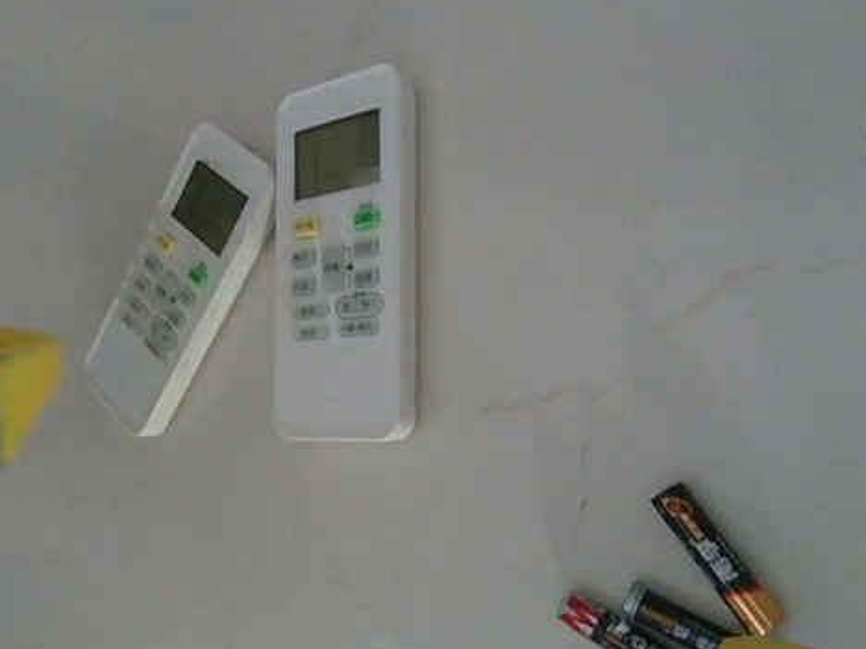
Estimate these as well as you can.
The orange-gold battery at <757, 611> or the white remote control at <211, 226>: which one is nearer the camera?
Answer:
the orange-gold battery
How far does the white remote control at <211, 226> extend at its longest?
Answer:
Around 5.2 in, longest side.
